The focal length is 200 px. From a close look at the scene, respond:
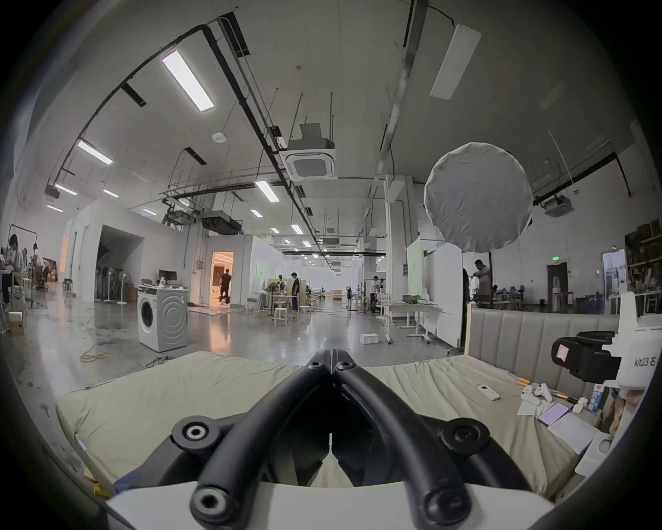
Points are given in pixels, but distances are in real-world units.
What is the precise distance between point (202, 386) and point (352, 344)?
3.04 meters

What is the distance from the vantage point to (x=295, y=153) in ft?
10.09

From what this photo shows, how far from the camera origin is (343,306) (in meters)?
7.68

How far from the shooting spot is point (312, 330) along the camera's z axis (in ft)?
14.71

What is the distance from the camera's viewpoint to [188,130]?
3862 mm

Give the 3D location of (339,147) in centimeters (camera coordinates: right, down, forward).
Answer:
(25.7, -367.7, 538.0)

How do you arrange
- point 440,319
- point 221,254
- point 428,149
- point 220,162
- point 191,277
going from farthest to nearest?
1. point 221,254
2. point 191,277
3. point 220,162
4. point 428,149
5. point 440,319

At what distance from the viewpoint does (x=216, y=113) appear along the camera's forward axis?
3.58m

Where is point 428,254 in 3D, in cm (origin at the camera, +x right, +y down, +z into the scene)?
(222.9, -26.0, 413.6)

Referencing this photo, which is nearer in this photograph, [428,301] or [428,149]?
[428,301]

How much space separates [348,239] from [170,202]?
7616 millimetres

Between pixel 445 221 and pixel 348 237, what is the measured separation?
751.2 centimetres

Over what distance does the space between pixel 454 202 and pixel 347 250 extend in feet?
24.45

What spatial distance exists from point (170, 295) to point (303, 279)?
5.94 metres

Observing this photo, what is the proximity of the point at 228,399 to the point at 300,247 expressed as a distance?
798.6cm

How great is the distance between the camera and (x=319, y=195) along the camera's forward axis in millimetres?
8271

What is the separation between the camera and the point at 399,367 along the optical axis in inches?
42.38

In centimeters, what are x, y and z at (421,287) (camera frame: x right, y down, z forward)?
(191.5, 46.1, 387.3)

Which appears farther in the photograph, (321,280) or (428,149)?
(321,280)

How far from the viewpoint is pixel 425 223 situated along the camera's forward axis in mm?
6598

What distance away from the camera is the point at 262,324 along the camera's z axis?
4.87 meters

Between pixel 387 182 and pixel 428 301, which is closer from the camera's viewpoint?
pixel 428 301

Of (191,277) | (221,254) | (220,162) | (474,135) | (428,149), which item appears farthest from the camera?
(221,254)
